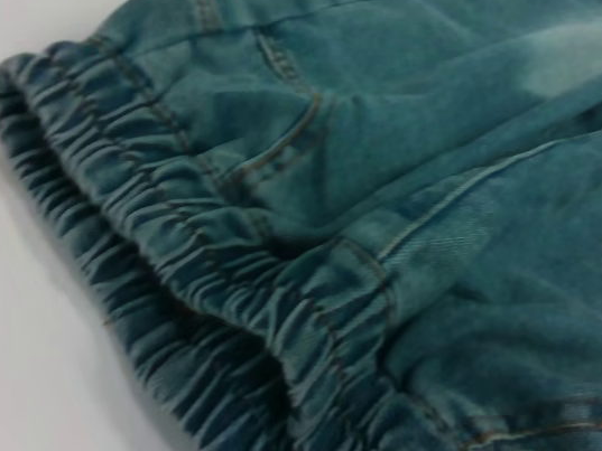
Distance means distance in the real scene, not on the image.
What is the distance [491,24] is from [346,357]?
0.25 m

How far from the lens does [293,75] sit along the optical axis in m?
0.29

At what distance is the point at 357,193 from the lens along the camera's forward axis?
260 millimetres

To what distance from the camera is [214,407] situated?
0.20 m

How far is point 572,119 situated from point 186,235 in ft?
0.67

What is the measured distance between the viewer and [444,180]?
10.65 inches

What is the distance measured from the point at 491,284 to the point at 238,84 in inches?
4.92

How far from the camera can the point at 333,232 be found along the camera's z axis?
9.48 inches

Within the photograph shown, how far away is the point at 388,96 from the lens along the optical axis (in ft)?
0.95

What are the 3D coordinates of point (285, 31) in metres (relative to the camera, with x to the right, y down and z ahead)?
(-0.007, -0.086, 0.304)

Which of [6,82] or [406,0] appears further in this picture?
[406,0]

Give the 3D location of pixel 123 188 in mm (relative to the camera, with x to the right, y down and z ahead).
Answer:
(-57, -12, 221)

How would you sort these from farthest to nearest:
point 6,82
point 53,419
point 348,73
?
point 348,73 > point 6,82 > point 53,419

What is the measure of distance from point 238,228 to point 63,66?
0.279 feet

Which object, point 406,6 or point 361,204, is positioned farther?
point 406,6

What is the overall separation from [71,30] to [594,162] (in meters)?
0.23

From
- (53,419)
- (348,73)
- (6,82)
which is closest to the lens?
(53,419)

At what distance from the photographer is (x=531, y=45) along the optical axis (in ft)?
1.17

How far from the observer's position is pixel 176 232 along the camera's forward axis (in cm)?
21.5

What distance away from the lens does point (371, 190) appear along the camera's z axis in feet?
0.86

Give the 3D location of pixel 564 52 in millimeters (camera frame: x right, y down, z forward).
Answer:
(142, -94, 371)

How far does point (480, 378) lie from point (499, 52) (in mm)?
177

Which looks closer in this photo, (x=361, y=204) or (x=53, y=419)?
(x=53, y=419)
